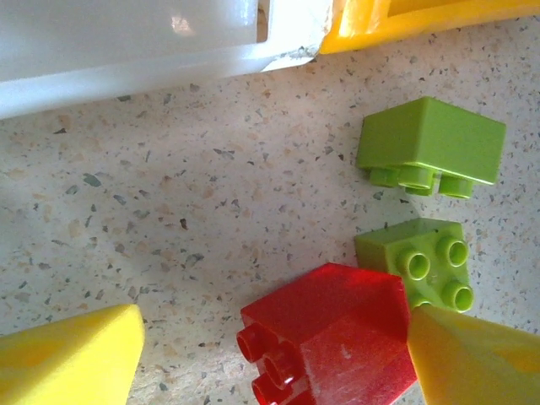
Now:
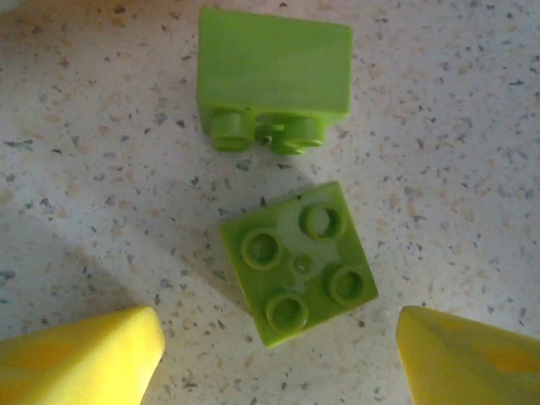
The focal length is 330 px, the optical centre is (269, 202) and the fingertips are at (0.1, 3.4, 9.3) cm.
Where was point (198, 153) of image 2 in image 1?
[349, 181]
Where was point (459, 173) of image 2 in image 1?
[512, 224]
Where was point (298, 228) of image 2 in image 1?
[434, 253]
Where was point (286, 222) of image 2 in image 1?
[428, 248]
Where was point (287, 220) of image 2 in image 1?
[428, 246]
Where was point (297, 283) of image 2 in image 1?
[428, 291]
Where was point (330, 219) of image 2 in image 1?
[454, 250]
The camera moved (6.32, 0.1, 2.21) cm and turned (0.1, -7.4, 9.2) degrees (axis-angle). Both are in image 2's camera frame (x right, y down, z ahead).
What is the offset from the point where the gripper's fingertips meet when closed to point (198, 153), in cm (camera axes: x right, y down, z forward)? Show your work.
Same point in image 1: (349, 181)
Lens distortion: small
Corrected for the turn = (349, 181) rotated by (-0.1, 7.4, -9.2) degrees = (391, 164)
Shift in x = 391 - 198 = 193 px
Pixels from centre = 391 - 269 = 122 px
Depth = (focal length * move right - pixels from centre * move ahead) / shift = (330 * 6.32 - 122 * 2.21) / 193 = (2085.6 - 269.62) / 193 = 1815.98 / 193 = 9.4 cm
Right of the camera = (x - centre x) * depth / focal length = (198 - 269) * 9.4 / 330 = -2.0 cm
Down from the camera = (y - centre y) * depth / focal length = (153 - 202) * 9.4 / 330 = -1.4 cm
Offset = (right, down, depth) - fingertips = (-2.0, -1.4, 9.4) - (0.1, 3.4, 9.3) = (-2.1, -4.8, 0.1) cm
Would closing now pinch that exact spot? no
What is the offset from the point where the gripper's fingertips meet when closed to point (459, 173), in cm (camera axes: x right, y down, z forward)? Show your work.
Same point in image 1: (512, 224)
Lens distortion: small
Corrected for the turn = (512, 224) rotated by (-0.1, 7.4, -9.2) degrees = (585, 180)
Shift in x = 585 - 459 = 126 px
Pixels from centre = 585 - 269 = 316 px
Depth = (focal length * move right - pixels from centre * move ahead) / shift = (330 * 6.32 - 316 * 2.21) / 126 = (2085.6 - 698.36) / 126 = 1387.24 / 126 = 11.0 cm
Right of the camera = (x - centre x) * depth / focal length = (459 - 269) * 11.0 / 330 = 6.3 cm
Down from the camera = (y - centre y) * depth / focal length = (173 - 202) * 11.0 / 330 = -1.0 cm
Offset = (right, down, depth) - fingertips = (6.3, -1.0, 11.0) - (0.1, 3.4, 9.3) = (6.2, -4.4, 1.7) cm
Would closing now pinch that exact spot? no
